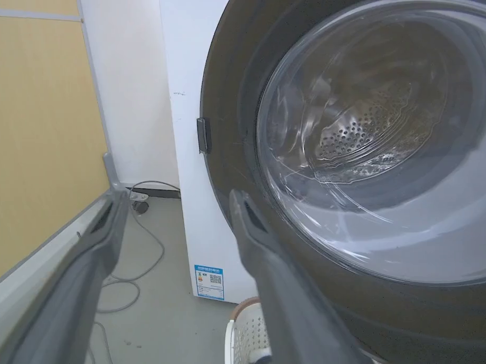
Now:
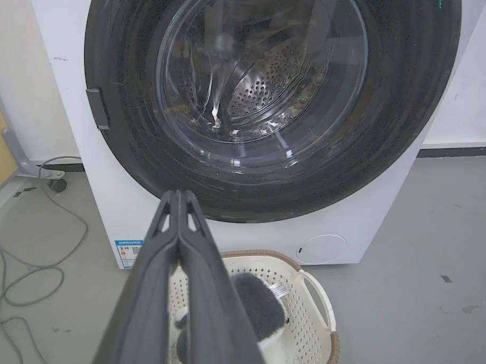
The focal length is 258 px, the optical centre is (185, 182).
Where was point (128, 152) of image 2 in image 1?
[222, 179]
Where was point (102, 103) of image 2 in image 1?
[207, 134]
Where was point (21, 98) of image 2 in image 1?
[122, 129]
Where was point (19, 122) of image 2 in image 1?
[117, 149]
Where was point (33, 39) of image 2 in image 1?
[140, 81]
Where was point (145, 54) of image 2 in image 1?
[251, 93]
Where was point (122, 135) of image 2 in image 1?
[220, 163]
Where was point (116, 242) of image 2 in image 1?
[195, 266]
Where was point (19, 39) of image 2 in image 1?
[128, 81]
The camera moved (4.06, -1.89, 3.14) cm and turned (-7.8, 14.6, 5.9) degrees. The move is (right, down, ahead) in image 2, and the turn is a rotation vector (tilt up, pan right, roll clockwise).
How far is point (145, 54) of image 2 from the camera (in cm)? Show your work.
Same point in image 1: (251, 93)
Lens distortion: small
Without the rotation = (251, 93) rotated by (7.8, -14.6, -5.9) degrees = (174, 51)
Parallax in x = 174 - 145 = 29 px
Pixels from centre = 174 - 185 = -11 px
Depth = (focal length * move right - pixels from centre * move ahead) / parallax = (258 * 4.06 - (-11) * 3.14) / 29 = (1047.48 - (-34.54)) / 29 = 1082.02 / 29 = 37.3 cm
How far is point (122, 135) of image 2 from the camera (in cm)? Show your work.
Same point in image 1: (220, 163)
Lens distortion: small
Without the rotation = (220, 163) rotated by (7.8, -14.6, -5.9) degrees = (150, 127)
Parallax in x = 150 - 122 = 28 px
Pixels from centre = 150 - 185 = -35 px
Depth = (focal length * move right - pixels from centre * move ahead) / parallax = (258 * 4.06 - (-35) * 3.14) / 28 = (1047.48 - (-109.9)) / 28 = 1157.38 / 28 = 41.3 cm
